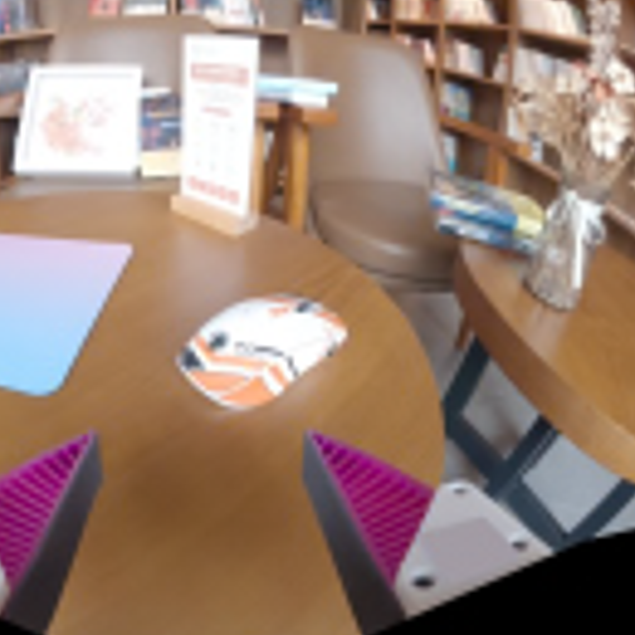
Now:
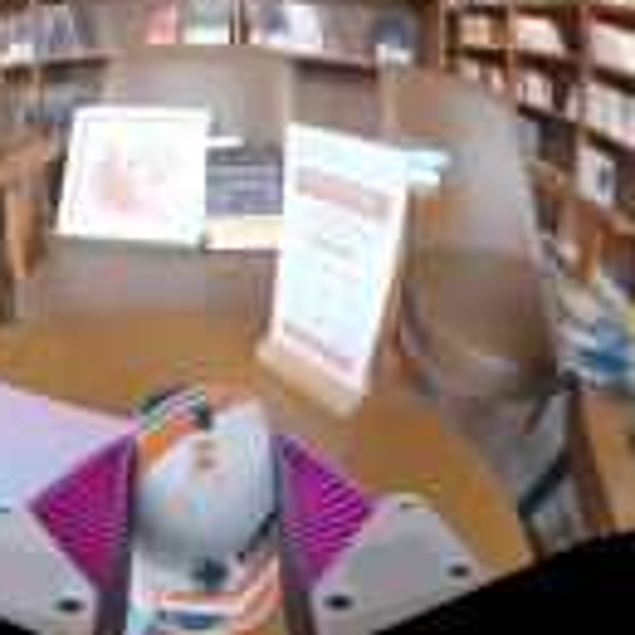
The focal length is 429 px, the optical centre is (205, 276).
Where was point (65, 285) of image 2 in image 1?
[22, 205]
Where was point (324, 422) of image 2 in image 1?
[221, 241]
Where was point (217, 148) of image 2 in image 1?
[149, 97]
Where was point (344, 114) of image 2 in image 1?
hidden
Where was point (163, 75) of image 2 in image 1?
[104, 40]
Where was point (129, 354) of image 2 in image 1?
[75, 212]
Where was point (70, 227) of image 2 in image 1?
[25, 164]
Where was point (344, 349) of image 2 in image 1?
[230, 184]
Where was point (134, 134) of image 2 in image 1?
[78, 88]
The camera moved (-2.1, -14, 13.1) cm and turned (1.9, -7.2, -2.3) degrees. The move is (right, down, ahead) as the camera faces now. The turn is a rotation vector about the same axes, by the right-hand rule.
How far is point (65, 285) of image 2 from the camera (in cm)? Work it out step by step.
Same point in image 1: (22, 205)
Lens distortion: too large to triangulate
Depth by eye ≈ 68.3 cm
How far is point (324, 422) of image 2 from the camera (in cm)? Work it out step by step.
Same point in image 1: (221, 241)
Lens distortion: too large to triangulate
Depth by eye ≈ 32.2 cm
